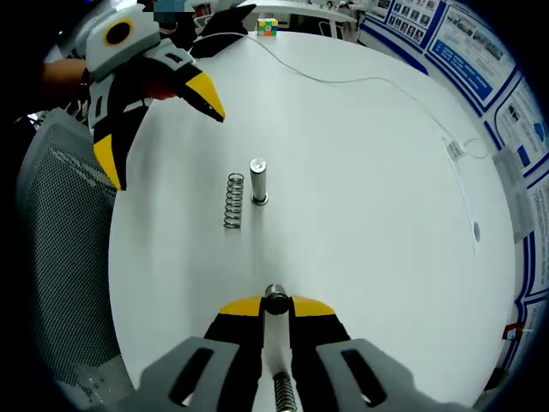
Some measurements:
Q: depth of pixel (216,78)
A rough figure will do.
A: 24 centimeters
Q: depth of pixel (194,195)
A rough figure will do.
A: 17 centimeters
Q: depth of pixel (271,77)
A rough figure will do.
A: 25 centimeters
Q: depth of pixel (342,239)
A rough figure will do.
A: 17 centimeters
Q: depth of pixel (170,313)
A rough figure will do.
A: 13 centimeters
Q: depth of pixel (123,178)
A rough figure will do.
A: 9 centimeters
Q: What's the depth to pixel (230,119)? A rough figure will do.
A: 21 centimeters
